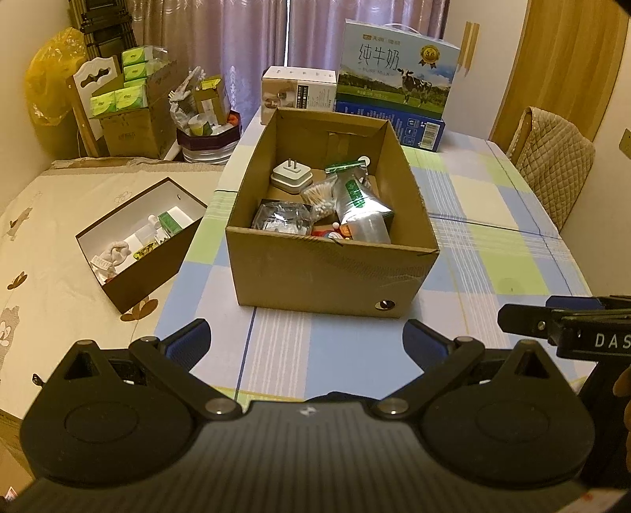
which farther the point at (326, 119) vs the point at (482, 30):
The point at (482, 30)
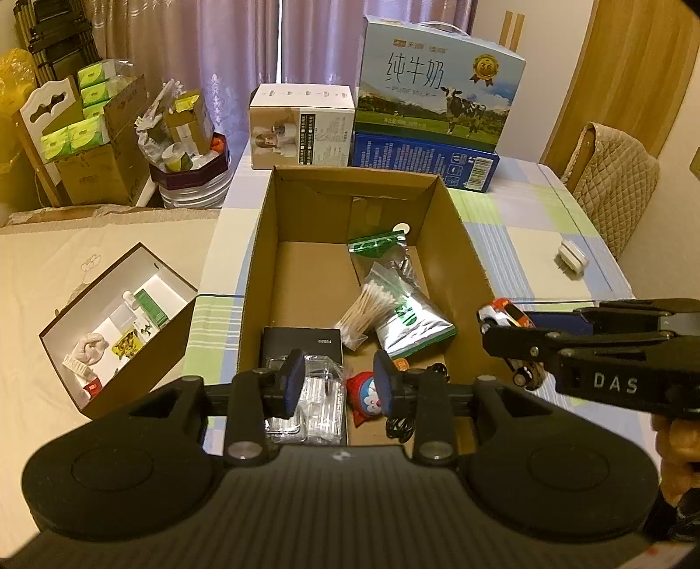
which farther the point at (333, 238) vs the point at (352, 527):
The point at (333, 238)
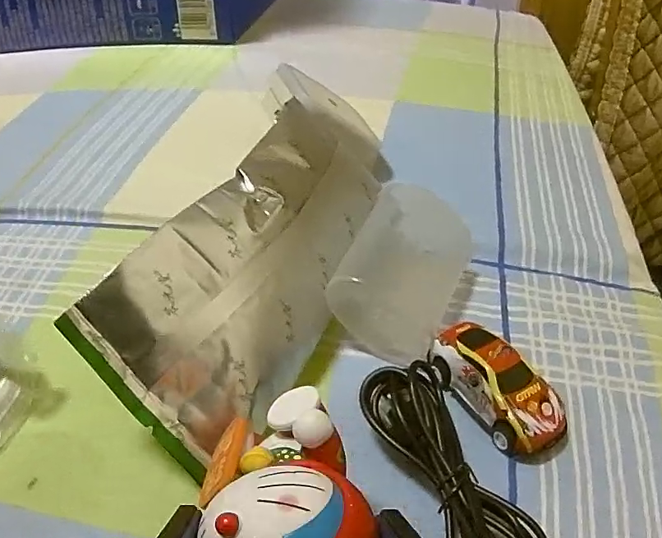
which farther the point at (135, 384) vs the point at (383, 15):
The point at (383, 15)
